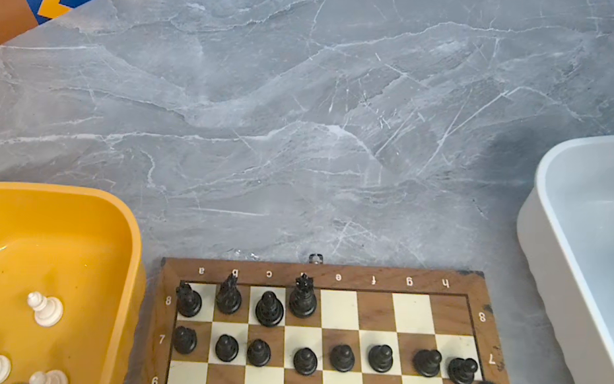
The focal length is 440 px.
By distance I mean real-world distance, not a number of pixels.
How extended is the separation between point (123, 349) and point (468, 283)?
0.24 metres

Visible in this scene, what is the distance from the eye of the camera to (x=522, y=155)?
16.54 inches

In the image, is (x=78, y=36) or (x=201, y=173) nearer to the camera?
(x=201, y=173)

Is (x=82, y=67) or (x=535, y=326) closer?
(x=535, y=326)

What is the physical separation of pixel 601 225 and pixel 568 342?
0.11 meters

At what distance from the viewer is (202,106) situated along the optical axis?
0.43 metres

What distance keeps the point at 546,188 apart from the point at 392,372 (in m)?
0.17

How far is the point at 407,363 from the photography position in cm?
31.2

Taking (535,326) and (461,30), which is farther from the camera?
(461,30)

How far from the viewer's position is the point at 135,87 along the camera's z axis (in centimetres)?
43.8

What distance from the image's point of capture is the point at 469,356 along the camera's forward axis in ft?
1.04

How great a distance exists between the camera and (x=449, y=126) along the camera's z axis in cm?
43.3

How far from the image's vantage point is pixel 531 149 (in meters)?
0.42

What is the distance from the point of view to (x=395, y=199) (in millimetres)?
391

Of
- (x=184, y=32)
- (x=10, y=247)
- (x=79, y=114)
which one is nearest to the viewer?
(x=10, y=247)

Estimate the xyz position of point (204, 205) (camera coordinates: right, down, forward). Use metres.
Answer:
(-0.090, 0.010, 0.377)

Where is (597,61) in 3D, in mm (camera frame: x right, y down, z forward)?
(293, -127, 484)

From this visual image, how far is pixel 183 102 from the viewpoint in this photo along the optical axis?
432mm

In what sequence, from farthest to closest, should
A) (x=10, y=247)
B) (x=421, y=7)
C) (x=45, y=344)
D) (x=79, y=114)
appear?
(x=421, y=7)
(x=79, y=114)
(x=10, y=247)
(x=45, y=344)

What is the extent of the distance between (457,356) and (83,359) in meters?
0.26

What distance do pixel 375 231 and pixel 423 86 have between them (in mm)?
164

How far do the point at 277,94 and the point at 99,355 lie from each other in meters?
0.27

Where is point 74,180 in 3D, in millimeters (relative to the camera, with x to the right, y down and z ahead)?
(-212, -10, 380)
